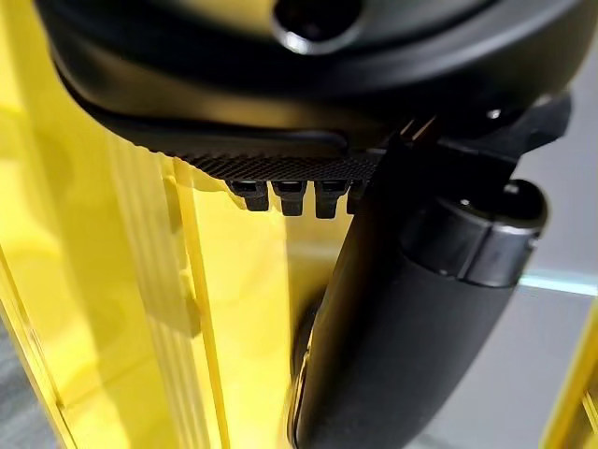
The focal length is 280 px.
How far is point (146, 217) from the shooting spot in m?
0.17

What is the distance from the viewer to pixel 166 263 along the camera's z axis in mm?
174

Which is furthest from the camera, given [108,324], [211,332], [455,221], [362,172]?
[108,324]

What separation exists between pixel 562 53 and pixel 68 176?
496 mm

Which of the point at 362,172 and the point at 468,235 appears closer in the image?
the point at 468,235

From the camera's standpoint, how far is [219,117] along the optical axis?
0.06m

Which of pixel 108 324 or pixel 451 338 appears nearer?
pixel 451 338

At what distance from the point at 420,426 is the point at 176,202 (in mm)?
154

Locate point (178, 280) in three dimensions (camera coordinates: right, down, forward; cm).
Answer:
(-8.2, 2.7, 17.4)

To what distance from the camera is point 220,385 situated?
210 millimetres

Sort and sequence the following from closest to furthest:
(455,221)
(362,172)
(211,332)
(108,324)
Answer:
(455,221) → (362,172) → (211,332) → (108,324)

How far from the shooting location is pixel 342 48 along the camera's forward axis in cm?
4.4

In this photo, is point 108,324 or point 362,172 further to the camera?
point 108,324

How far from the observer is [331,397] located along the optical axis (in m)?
0.06

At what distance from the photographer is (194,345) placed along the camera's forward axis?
0.629 feet

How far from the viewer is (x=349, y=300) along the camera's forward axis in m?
0.06

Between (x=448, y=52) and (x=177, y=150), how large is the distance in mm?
57

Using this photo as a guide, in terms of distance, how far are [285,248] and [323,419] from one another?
0.18 meters

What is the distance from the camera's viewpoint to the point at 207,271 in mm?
180

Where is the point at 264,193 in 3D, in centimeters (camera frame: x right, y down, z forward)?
(-2.2, -2.0, 13.3)

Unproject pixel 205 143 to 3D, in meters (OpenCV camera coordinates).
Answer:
(-0.024, -0.021, 0.064)

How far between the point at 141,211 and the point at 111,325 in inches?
15.37

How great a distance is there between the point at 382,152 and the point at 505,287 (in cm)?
3.7
